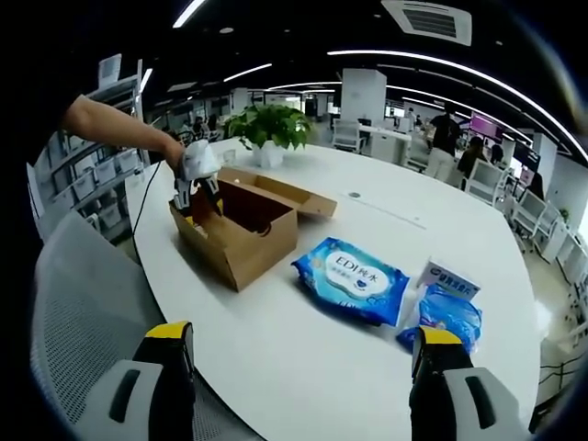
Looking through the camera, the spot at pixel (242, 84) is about 180 in away.
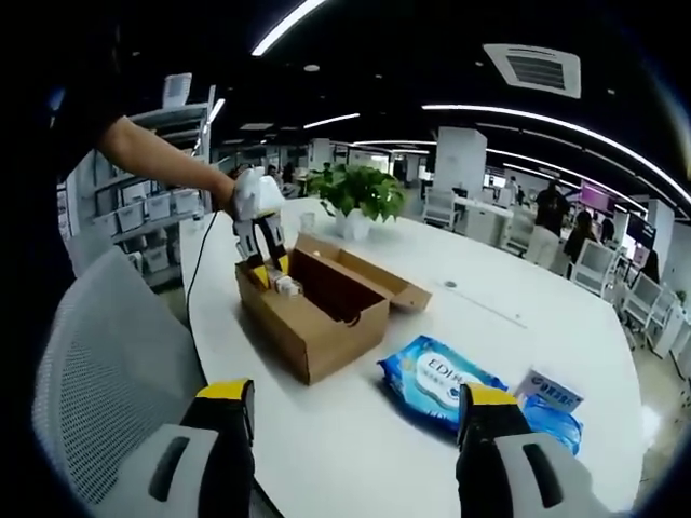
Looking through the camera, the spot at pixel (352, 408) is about 10 in away.
